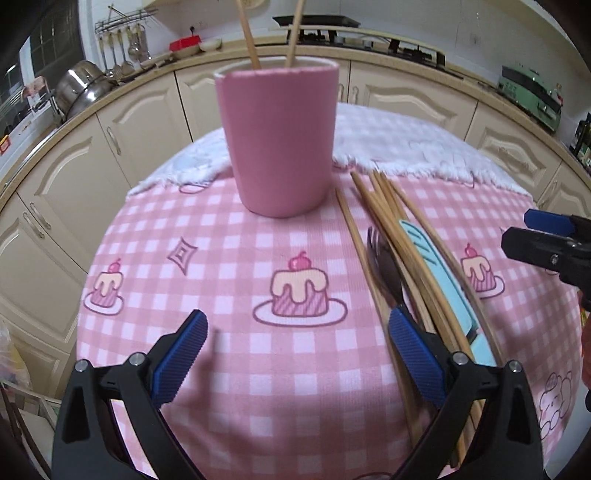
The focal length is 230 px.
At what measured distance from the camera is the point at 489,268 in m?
0.143

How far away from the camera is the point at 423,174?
0.210 meters

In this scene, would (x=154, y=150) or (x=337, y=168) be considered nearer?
(x=337, y=168)

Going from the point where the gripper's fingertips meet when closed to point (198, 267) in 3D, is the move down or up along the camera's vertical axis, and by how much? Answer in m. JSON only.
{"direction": "up", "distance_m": 0.021}

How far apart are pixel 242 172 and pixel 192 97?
1038 mm

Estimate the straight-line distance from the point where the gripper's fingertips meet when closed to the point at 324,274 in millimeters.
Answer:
29

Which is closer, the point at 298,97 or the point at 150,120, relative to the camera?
the point at 298,97

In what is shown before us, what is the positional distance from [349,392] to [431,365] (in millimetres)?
54

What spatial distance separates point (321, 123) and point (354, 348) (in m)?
0.135

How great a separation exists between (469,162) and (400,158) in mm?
122

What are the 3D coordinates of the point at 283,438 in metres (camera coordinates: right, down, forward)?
(-0.008, 0.100, 0.088)

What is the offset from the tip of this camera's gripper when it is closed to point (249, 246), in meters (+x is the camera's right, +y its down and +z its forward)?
(-0.035, -0.036, 0.030)

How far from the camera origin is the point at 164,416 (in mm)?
88

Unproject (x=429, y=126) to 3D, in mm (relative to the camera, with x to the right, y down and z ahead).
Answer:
(221, -203, 295)

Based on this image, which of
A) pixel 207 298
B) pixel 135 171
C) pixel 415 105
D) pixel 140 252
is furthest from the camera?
pixel 135 171

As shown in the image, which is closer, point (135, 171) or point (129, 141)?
point (129, 141)

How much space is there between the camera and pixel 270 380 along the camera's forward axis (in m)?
0.108

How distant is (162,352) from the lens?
71mm

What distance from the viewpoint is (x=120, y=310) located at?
127 millimetres

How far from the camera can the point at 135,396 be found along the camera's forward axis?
46 mm

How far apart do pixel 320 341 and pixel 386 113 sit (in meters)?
0.360

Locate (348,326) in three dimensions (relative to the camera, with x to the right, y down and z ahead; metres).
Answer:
(0.030, 0.047, 0.125)

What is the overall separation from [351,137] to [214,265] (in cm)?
21.5

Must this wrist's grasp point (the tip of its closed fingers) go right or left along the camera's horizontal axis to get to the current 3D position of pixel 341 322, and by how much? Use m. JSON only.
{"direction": "right", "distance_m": 0.026}

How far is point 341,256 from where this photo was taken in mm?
154

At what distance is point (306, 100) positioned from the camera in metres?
0.105

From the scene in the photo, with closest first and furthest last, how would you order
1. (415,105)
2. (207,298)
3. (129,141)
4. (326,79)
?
(326,79), (207,298), (415,105), (129,141)
